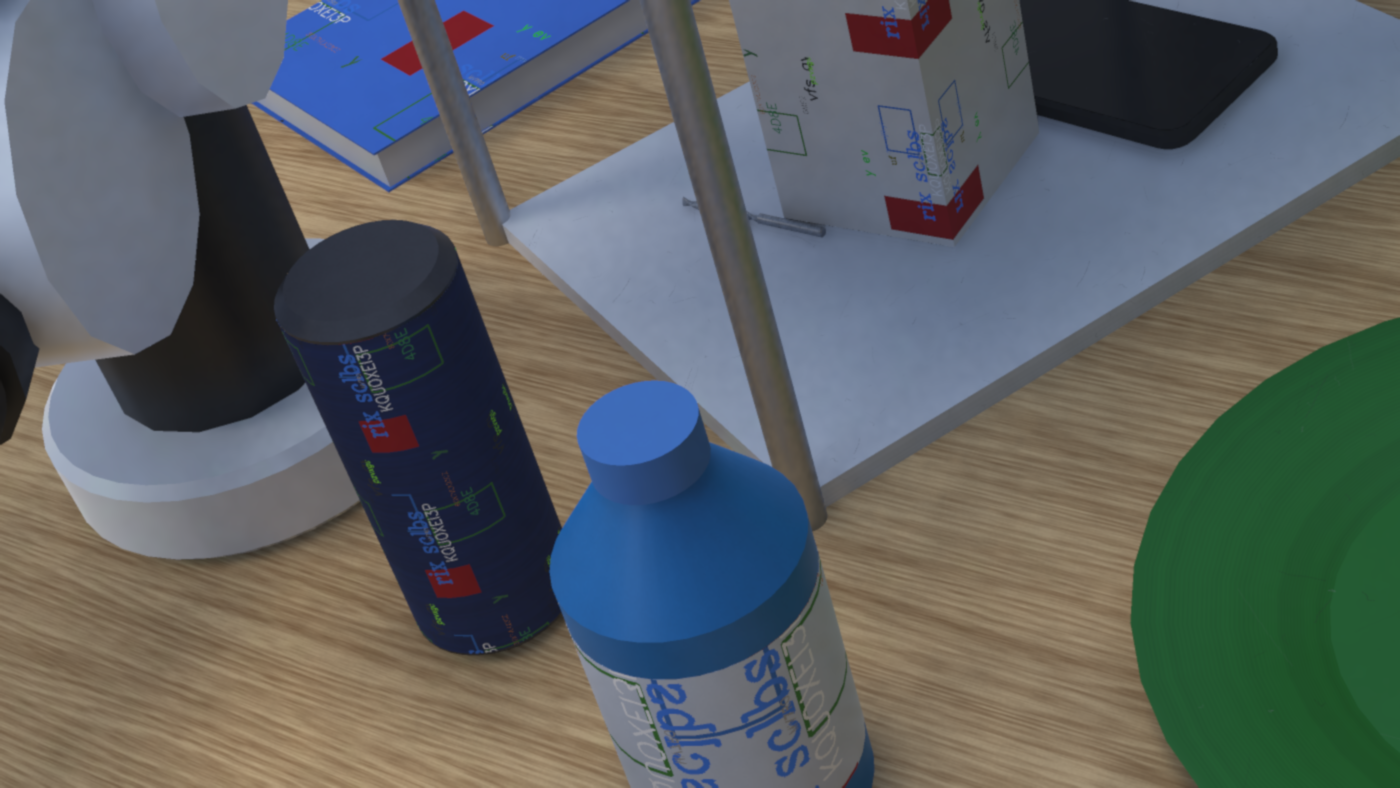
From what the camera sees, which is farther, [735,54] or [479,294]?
[735,54]

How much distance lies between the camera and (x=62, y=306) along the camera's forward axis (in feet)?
1.813

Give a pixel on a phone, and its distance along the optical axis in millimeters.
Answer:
(1138, 67), 774 millimeters

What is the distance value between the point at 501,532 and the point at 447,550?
0.017 metres

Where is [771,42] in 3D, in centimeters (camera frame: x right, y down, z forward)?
(2.4, -12.0, 71.1)

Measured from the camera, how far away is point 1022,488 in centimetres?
64.6

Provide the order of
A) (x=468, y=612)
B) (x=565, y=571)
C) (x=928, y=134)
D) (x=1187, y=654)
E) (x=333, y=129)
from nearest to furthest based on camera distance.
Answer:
(x=565, y=571) → (x=1187, y=654) → (x=468, y=612) → (x=928, y=134) → (x=333, y=129)

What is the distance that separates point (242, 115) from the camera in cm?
67.5

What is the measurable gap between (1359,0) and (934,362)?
0.255 m

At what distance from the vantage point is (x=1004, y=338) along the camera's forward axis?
68.8 centimetres

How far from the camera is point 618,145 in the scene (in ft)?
2.785

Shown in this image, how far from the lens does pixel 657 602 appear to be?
1.638 feet

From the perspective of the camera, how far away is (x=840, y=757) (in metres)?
0.549

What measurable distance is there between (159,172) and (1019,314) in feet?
0.918

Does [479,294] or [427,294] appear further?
[479,294]

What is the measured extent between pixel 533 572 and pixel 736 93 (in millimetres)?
282

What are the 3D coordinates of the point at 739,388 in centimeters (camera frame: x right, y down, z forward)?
(1.3, -0.2, 70.0)

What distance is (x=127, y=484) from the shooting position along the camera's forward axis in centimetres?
69.5
